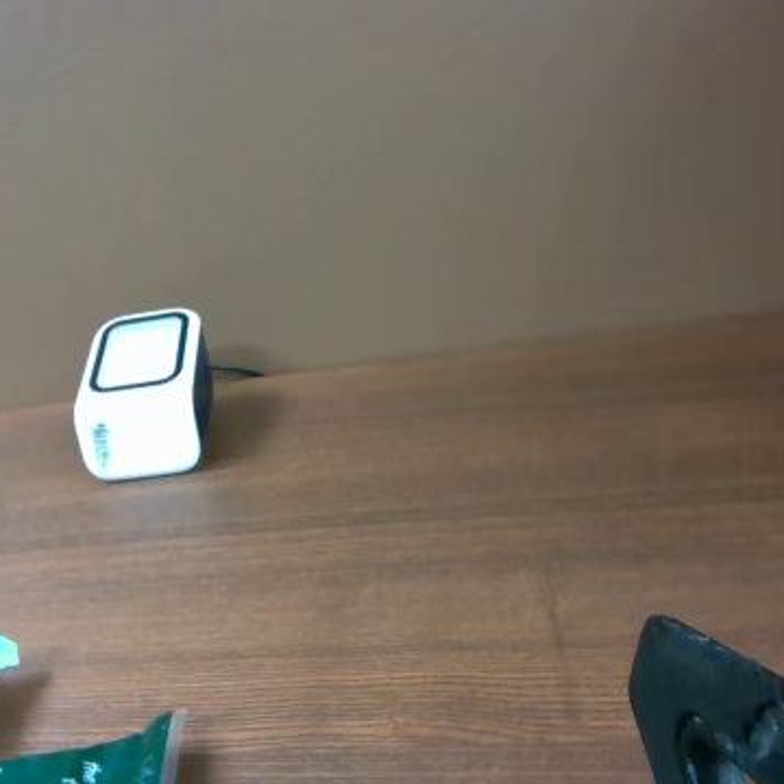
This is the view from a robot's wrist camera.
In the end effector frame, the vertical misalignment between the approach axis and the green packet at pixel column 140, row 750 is seven inches down.
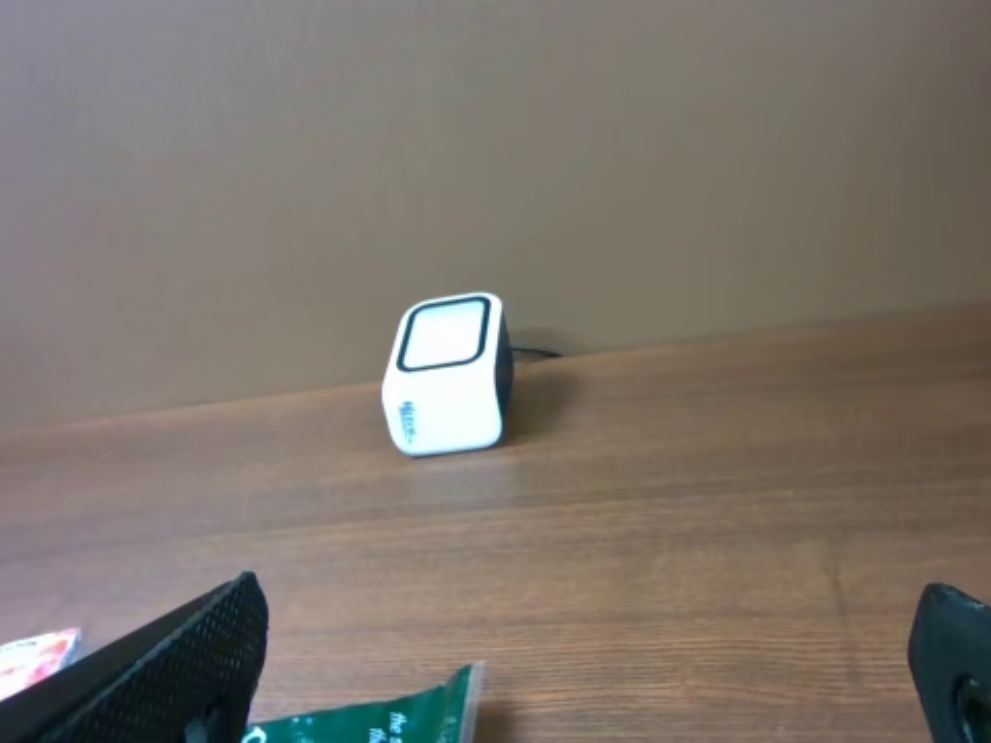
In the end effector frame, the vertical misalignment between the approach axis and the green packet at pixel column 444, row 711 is seven inches down.
